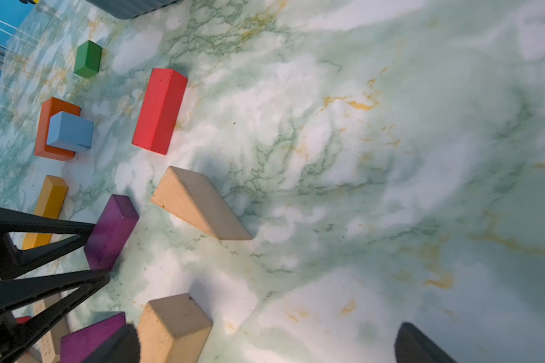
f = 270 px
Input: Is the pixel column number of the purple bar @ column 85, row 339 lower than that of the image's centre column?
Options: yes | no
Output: yes
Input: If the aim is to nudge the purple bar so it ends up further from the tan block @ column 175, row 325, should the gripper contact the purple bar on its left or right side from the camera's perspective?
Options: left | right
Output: right
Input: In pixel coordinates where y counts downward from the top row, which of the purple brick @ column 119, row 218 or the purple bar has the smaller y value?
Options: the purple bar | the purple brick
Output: the purple brick
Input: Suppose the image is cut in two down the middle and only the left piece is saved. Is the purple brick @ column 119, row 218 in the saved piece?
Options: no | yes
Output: yes
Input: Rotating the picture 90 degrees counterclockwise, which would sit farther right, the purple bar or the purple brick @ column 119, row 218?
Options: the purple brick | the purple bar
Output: the purple bar
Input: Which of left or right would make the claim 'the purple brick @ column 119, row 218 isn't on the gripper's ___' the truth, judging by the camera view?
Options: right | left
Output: right
